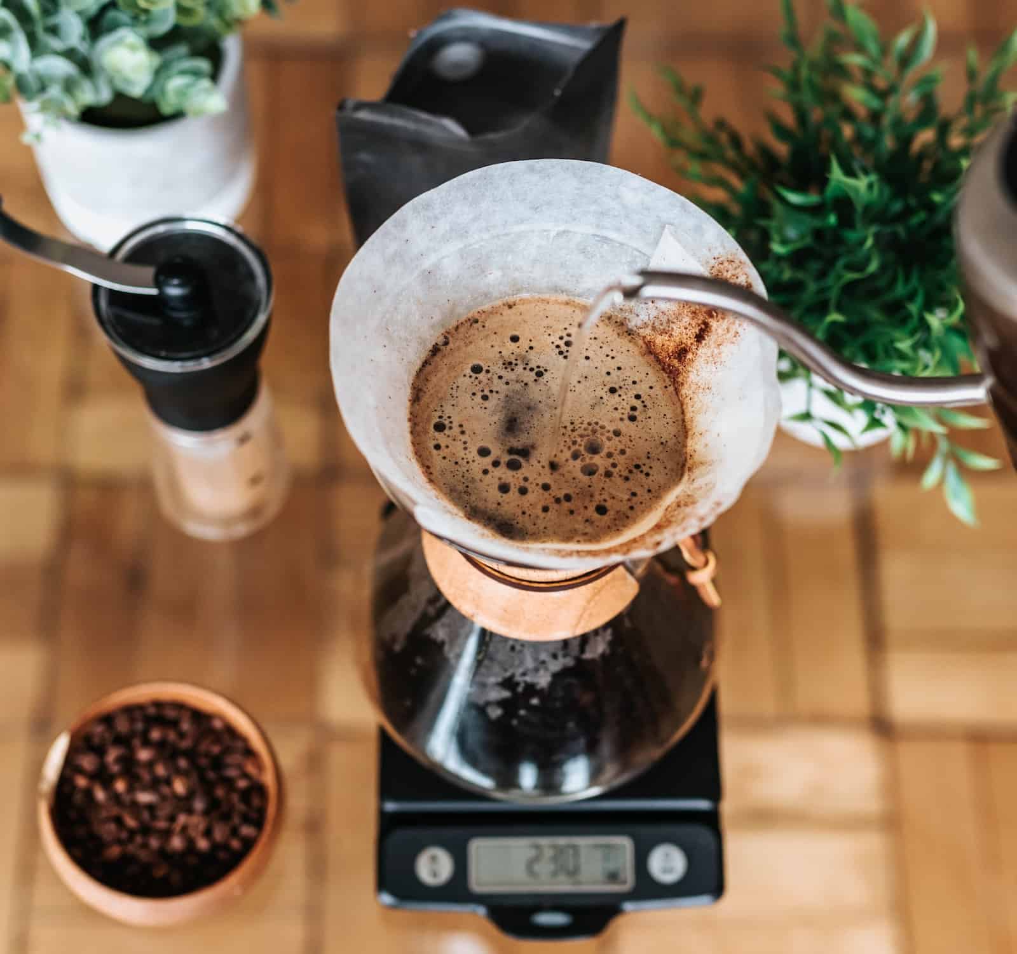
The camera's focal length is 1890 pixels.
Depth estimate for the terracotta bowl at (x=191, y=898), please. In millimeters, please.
roughly 807 mm
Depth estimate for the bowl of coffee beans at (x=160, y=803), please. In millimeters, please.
roughly 845 mm
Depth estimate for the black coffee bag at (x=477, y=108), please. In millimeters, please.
roughly 843 mm
